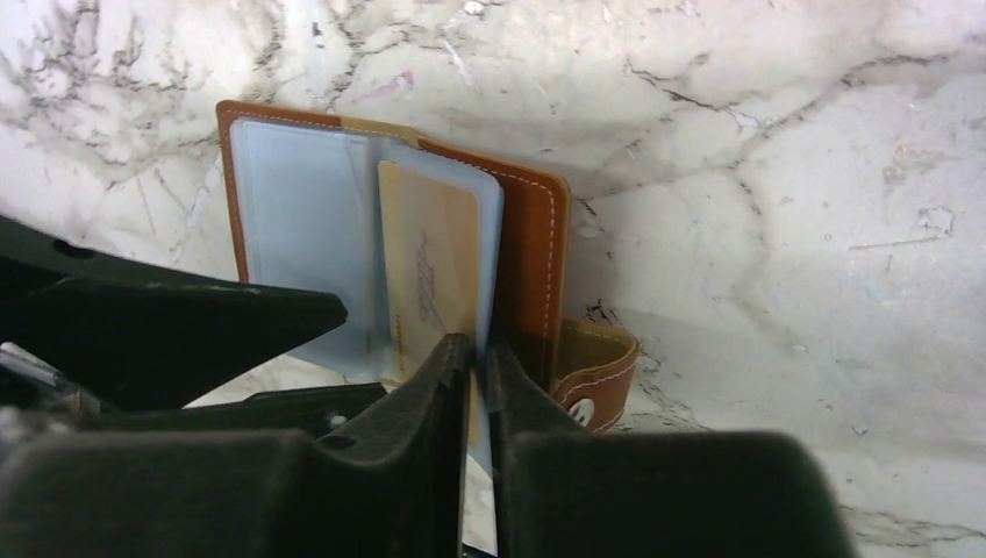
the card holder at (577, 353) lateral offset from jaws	right 1.1 in
